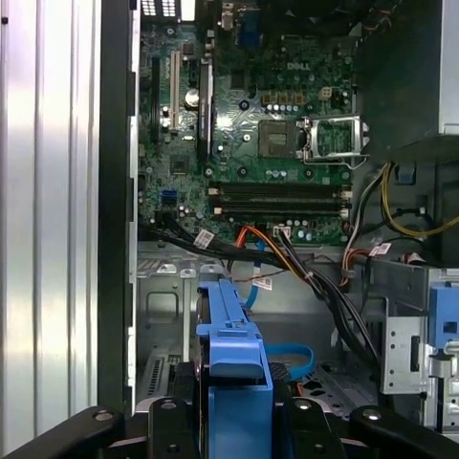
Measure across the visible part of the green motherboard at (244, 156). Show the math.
Physical size ≈ 20.3 cm
Edge pixels: (242, 223), (249, 45)
Size in the image = √((249 − 242)² + (223 − 45)²) = 178 px
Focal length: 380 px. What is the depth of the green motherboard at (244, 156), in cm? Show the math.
Depth = focal length × physical size ÷ size in the image = 380 × 20.3 ÷ 178 = 43.3 cm
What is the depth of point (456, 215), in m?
0.410
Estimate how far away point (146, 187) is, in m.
0.423
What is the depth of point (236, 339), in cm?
13.9
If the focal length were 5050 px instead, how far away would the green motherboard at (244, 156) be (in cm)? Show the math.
Depth = focal length × physical size ÷ size in the image = 5050 × 20.3 ÷ 178 = 575.9 cm
